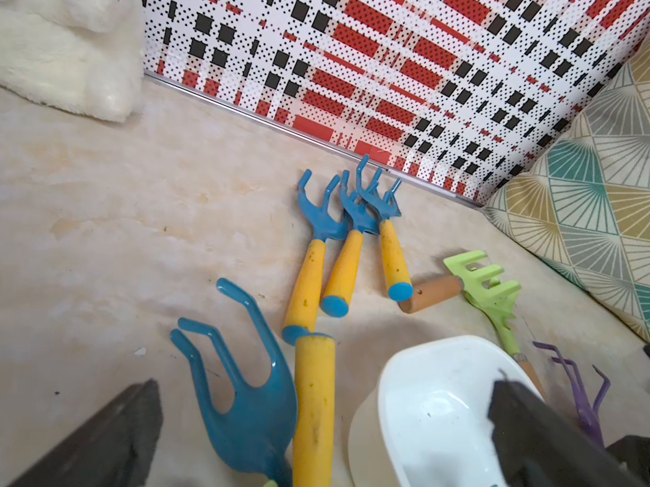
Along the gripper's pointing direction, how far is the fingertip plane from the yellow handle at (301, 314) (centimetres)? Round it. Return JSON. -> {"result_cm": 15}
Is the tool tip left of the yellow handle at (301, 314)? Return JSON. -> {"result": false}
